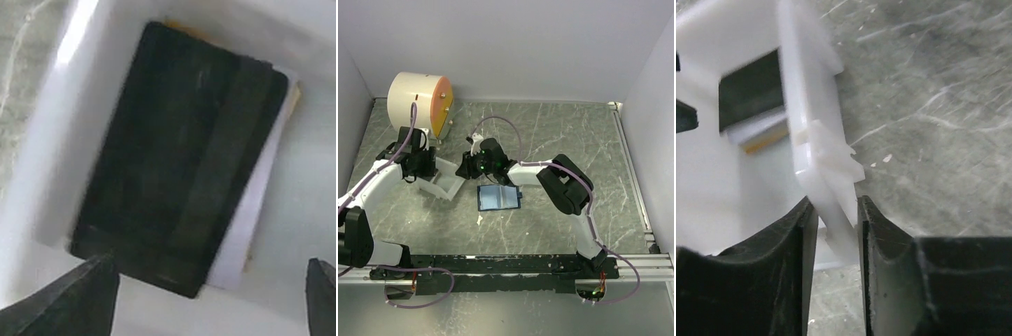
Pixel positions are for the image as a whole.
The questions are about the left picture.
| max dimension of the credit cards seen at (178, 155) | 9 cm |
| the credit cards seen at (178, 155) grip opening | 5 cm |
